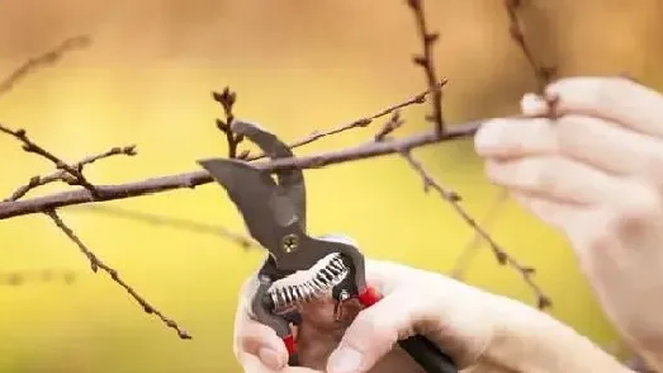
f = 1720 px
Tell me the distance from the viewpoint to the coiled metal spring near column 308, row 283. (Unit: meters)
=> 0.93 m
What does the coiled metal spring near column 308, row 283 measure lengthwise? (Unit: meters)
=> 0.04 m
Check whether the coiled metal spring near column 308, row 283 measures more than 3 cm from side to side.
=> no
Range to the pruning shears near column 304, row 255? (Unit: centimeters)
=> 94 cm
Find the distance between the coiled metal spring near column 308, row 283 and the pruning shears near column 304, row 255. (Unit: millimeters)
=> 17 mm
